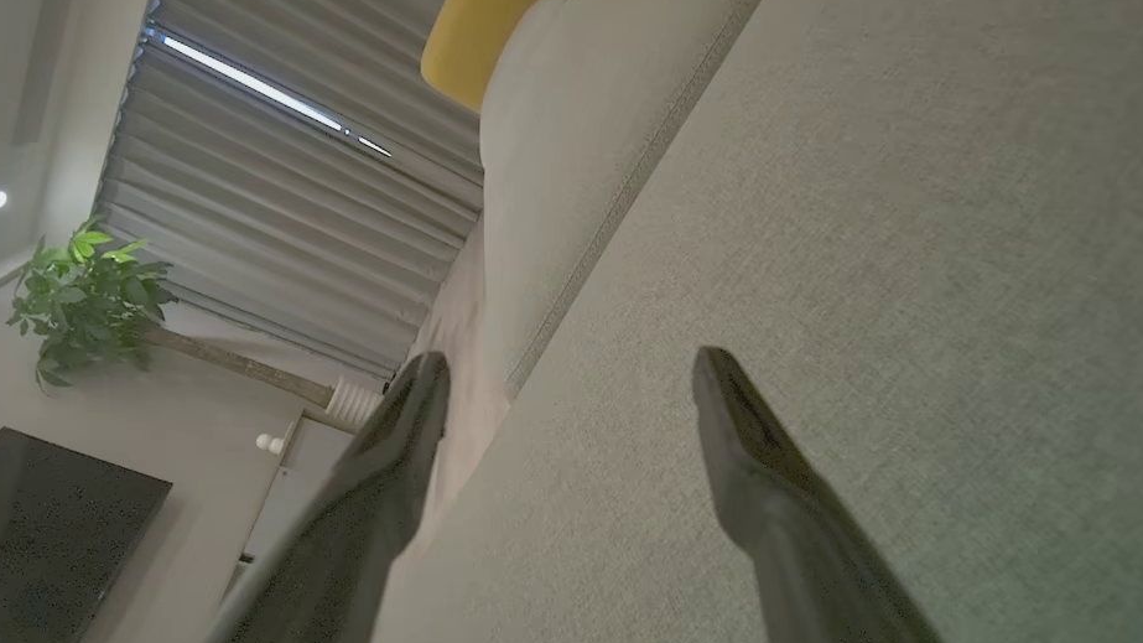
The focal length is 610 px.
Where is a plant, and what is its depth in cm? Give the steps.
Pixel: (92, 294)
Edge pixels: (74, 233), (104, 360)
Apparent size = sqrt((104 - 74)^2 + (360 - 233)^2) = 130 px
Real size: about 66.3 cm
Distance from the camera = focal length * real size / apparent size = 610 * 66.3 / 130 = 311.1 cm
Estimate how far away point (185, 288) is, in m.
3.859
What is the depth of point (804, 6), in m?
0.317
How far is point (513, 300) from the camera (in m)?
0.715
